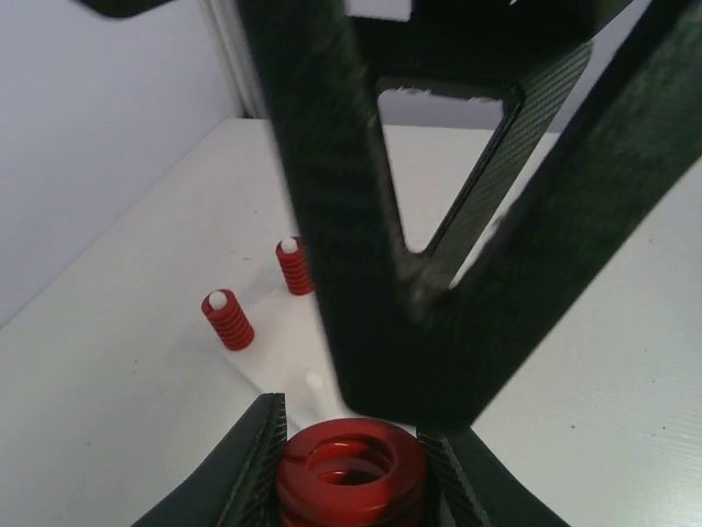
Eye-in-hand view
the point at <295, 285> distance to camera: 16.4in.
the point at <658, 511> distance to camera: 10.4in.
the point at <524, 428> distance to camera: 12.2in.
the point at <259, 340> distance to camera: 15.5in.
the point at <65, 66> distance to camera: 19.0in.
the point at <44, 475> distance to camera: 13.3in.
